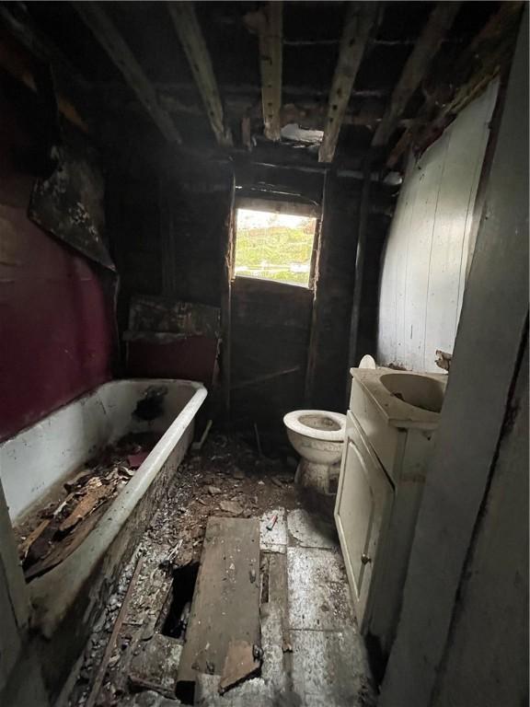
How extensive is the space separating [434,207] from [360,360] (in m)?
1.41

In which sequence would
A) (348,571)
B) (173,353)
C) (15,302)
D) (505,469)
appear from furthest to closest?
(173,353) → (15,302) → (348,571) → (505,469)

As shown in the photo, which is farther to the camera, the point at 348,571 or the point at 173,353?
the point at 173,353

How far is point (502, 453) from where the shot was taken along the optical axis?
0.47 meters

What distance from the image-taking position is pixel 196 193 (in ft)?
7.93

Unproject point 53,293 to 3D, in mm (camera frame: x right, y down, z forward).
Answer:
(-1322, -377, 1788)

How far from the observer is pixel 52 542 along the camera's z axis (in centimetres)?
135

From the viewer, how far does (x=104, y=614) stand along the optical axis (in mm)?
1168

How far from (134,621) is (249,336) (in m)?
2.01

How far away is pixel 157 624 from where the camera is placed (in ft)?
3.87

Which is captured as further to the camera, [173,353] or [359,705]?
[173,353]

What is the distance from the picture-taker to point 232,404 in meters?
2.80

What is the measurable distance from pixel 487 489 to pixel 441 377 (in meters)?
0.83

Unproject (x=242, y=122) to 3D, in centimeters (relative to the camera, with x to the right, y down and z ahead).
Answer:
(-15, -150, 185)

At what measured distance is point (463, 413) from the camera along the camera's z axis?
58 centimetres

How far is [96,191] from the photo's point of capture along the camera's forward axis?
2.17 metres

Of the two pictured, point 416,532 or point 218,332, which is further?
point 218,332

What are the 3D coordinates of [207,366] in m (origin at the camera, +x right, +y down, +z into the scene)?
(-0.52, 0.12, 2.58)

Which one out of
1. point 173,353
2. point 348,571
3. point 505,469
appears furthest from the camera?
point 173,353

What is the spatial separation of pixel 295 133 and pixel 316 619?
112 inches

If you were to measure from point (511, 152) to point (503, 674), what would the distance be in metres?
0.83

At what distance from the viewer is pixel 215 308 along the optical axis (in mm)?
2559

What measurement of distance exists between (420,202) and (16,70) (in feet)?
7.27
